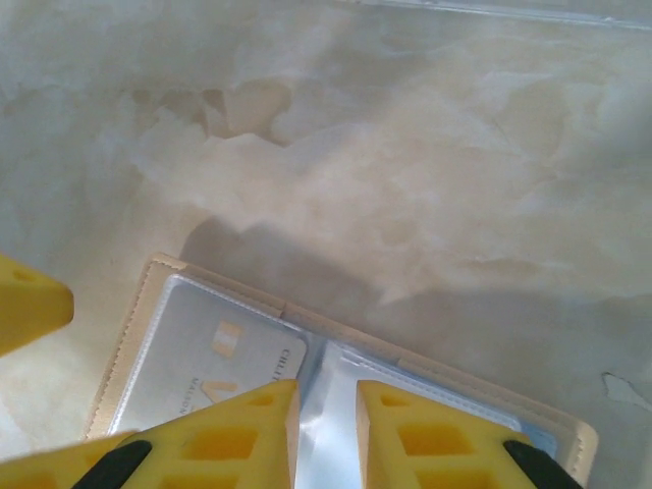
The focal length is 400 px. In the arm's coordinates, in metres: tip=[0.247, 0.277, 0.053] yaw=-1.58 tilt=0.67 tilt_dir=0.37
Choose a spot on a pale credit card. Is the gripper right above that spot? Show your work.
Pale credit card: pixel (211, 348)
Spot straight below the gripper: (359, 377)
Gap right in the picture ≈ -0.052 m
Gap up in the picture ≈ 0.009 m
Picture right, in the arm's axes = (cos(yaw), sin(yaw)) = (cos(-1.58), sin(-1.58)) = (-0.009, -1.000)
Picture up, in the arm's axes = (-sin(yaw), cos(yaw)) = (1.000, -0.009)
Move = gap right · picture right + gap up · picture up = -0.052 · (-0.009, -1.000) + 0.009 · (1.000, -0.009) = (0.009, 0.052) m
New position = tip + move = (0.247, 0.277) + (0.009, 0.052) = (0.256, 0.329) m
Distance to move = √(0.009² + 0.052²) = 0.053 m
Lined up (within 0.02 m)? 0.053 ≥ 0.02, so no
